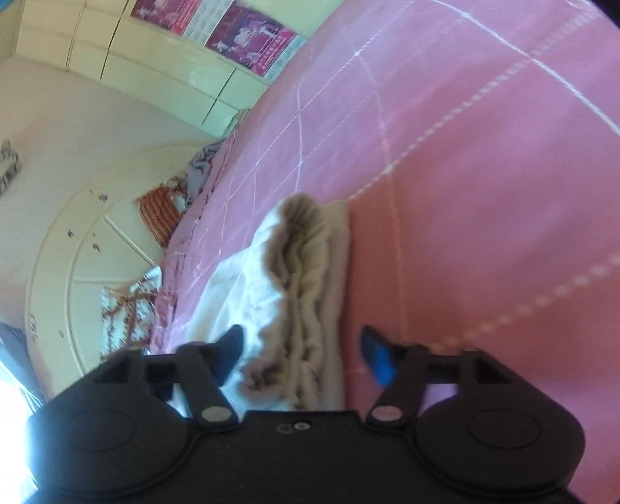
- does the pink cover at pixel (484, 194) sit further than 3 inches away from the lens
- yep
- How far away from the viewer does the spot at (475, 112) sit?
- 6.2 inches.
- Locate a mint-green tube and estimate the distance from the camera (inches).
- I don't see any mint-green tube in this image.
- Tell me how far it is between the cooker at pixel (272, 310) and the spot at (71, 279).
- This image doesn't seem to have a cooker in it.
